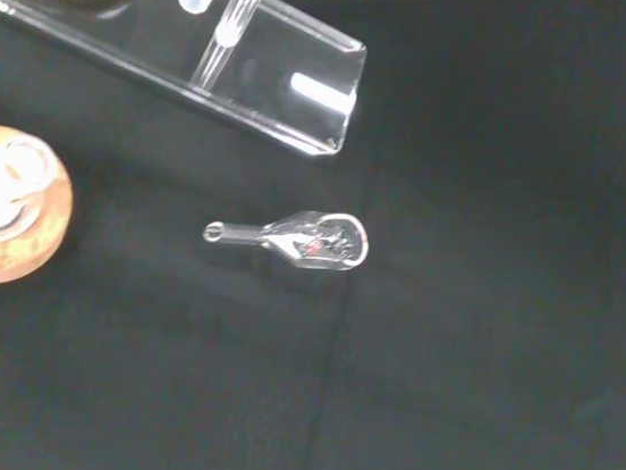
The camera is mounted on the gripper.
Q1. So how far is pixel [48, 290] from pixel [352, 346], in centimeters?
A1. 18.9 cm

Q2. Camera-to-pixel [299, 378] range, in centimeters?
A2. 42.9 cm

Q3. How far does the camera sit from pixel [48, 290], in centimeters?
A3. 38.2 cm

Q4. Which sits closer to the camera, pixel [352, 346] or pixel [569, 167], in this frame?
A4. pixel [352, 346]

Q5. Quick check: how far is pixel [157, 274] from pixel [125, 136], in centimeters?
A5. 8.9 cm

